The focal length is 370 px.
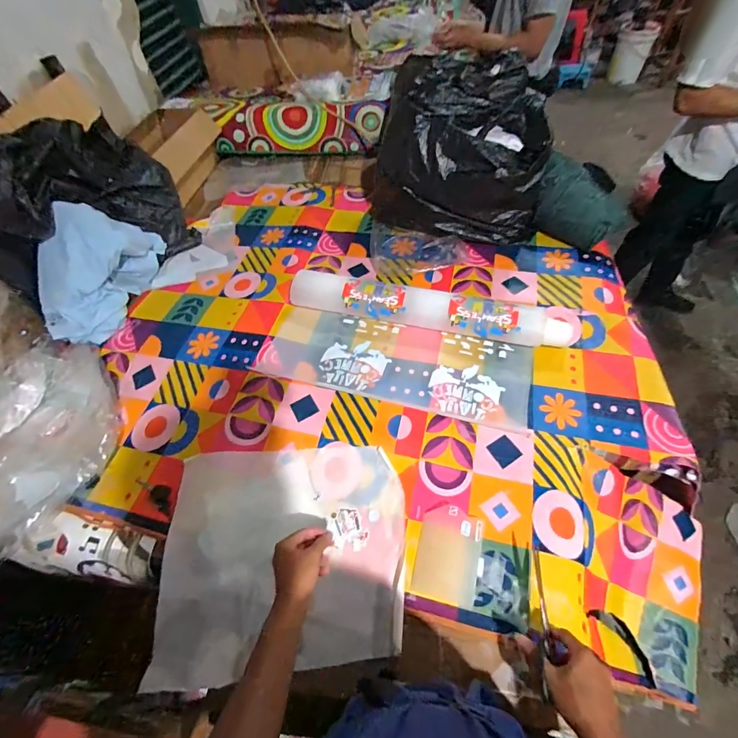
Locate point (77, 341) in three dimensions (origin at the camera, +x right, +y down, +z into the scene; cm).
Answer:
(-71.6, -6.7, 91.4)

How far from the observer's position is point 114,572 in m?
0.70

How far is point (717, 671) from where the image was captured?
3.457 feet

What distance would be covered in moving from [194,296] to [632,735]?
174.3 centimetres

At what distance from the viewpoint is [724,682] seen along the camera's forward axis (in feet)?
3.43

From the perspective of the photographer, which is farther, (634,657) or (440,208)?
(440,208)

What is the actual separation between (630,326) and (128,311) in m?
1.28

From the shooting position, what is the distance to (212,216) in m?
1.28

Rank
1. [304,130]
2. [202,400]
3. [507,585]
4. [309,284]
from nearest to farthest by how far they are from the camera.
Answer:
1. [507,585]
2. [202,400]
3. [309,284]
4. [304,130]

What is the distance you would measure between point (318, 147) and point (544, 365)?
1.20 m

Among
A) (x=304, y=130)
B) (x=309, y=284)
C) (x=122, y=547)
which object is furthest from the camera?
(x=304, y=130)

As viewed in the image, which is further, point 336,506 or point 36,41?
point 36,41

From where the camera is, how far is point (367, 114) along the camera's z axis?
139.3cm

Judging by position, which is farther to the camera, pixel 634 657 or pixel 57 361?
pixel 57 361

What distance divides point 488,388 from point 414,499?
11.54 inches

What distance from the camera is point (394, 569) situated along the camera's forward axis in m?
0.63

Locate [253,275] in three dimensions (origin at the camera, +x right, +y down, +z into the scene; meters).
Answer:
(-0.335, -0.273, 1.083)

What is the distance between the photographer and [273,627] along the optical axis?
462mm

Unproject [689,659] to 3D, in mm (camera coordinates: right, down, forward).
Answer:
(581, 526, 675)

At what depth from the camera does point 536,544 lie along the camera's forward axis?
0.64 m

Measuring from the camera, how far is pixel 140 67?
4.753 feet

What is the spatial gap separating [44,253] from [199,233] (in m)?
0.41

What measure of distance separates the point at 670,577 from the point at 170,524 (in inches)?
37.80
